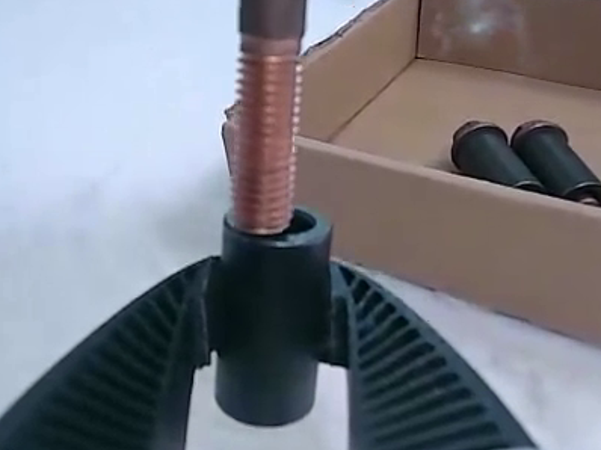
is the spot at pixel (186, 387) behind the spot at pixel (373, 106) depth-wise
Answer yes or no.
No

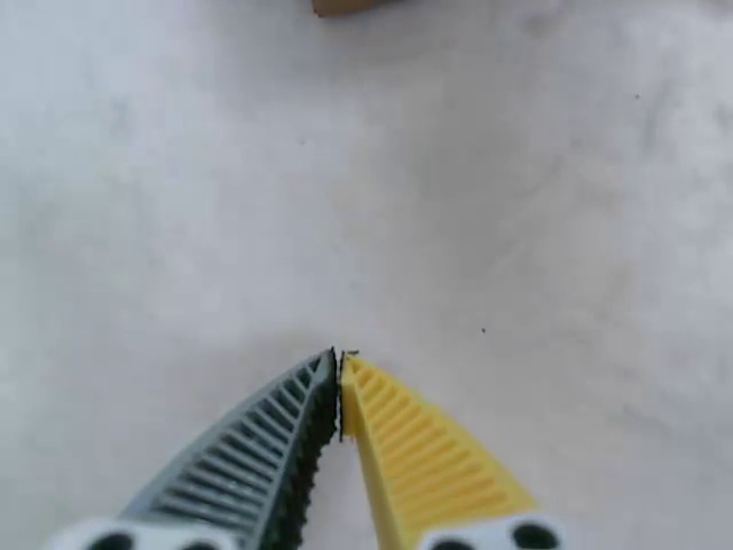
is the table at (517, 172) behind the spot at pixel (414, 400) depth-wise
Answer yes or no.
Yes

